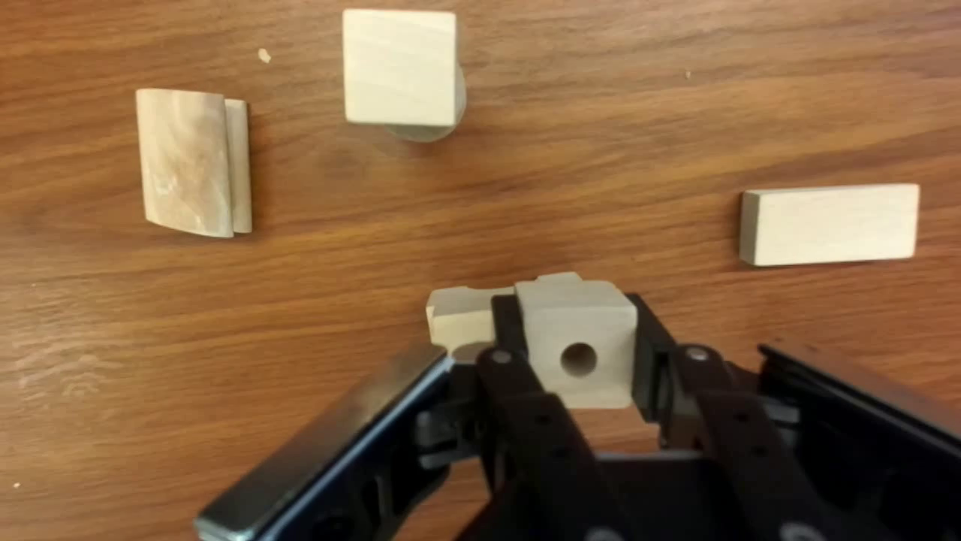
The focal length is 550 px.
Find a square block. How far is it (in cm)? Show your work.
Position in the image: (399, 42)
Edge pixels: (344, 66), (456, 68)
Apparent size = √((456 − 344)² + (68 − 66)²) = 112 px
True size ≈ 2.9 cm
Depth = focal length × true size / apparent size = 550 × 2.9 / 112 = 14.2 cm
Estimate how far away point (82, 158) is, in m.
0.223
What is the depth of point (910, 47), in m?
0.210
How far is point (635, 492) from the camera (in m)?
0.088
